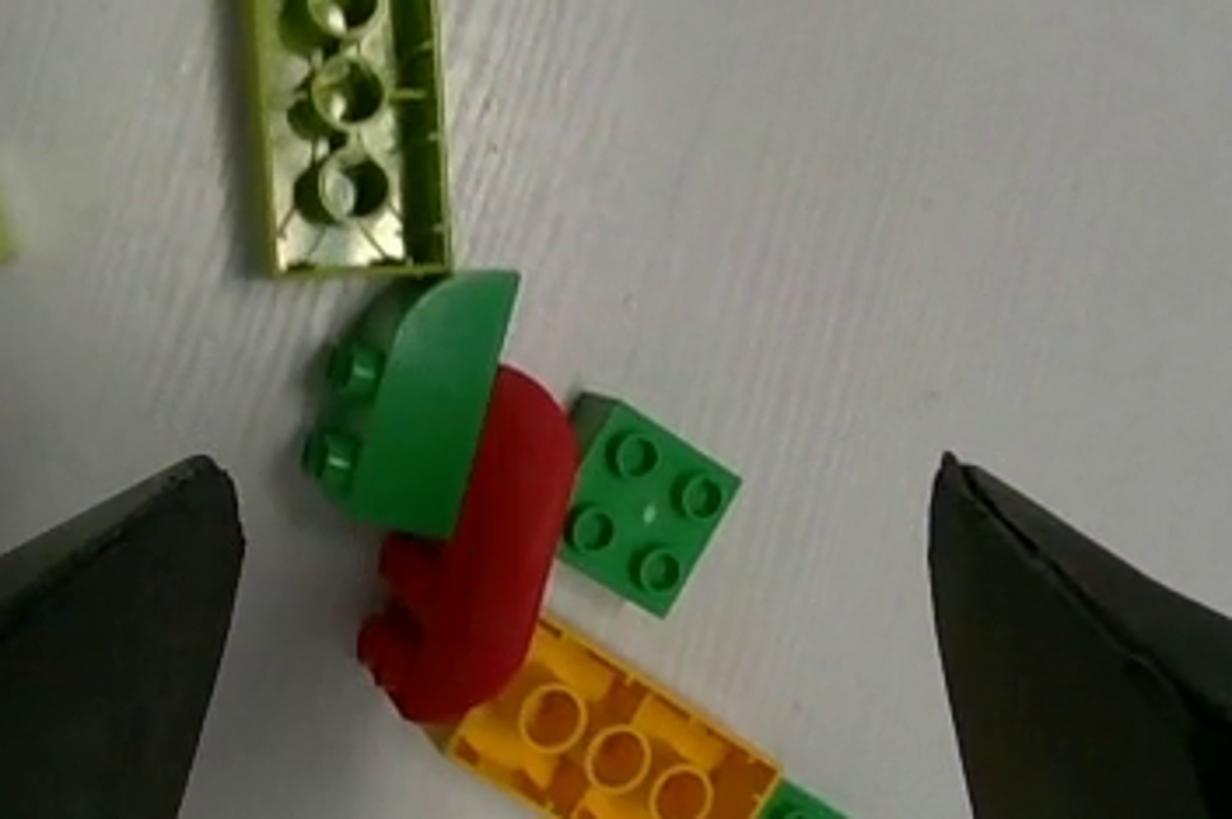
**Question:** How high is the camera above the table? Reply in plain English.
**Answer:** It's 0.260m up.

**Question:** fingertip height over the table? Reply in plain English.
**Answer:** The drop is 0.120m.

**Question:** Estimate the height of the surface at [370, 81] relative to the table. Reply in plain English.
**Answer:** It's 0.016m up.

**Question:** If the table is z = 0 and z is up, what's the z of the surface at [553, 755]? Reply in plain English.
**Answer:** Its height is 0.017m.

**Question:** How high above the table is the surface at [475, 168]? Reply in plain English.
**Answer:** It's 0.000m up.

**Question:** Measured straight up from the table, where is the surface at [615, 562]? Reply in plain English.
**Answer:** It's 0.018m up.

